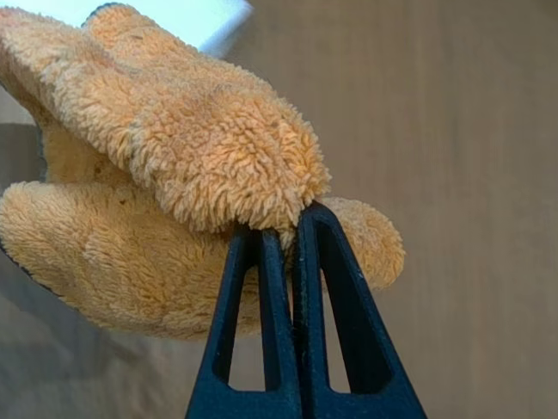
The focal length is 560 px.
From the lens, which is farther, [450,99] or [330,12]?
[450,99]

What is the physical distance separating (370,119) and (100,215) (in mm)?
217

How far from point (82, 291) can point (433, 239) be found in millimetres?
244

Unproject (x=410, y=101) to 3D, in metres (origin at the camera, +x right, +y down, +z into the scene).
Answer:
(0.079, -0.065, 0.347)

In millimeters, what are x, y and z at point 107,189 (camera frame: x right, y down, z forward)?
(-48, -6, 152)

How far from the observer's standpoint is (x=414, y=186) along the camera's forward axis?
0.344 meters

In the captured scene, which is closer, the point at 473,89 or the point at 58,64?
the point at 58,64

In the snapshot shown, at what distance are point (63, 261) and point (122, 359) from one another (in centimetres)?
12.2

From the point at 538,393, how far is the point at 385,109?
0.702ft

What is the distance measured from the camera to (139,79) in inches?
5.67

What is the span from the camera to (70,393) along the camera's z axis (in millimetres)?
253

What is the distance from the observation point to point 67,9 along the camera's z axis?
0.230 metres

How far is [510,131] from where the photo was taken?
1.246 feet

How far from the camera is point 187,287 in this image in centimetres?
13.8

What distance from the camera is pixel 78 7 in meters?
0.231

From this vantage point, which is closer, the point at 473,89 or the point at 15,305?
the point at 15,305

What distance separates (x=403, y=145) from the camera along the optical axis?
1.125 ft
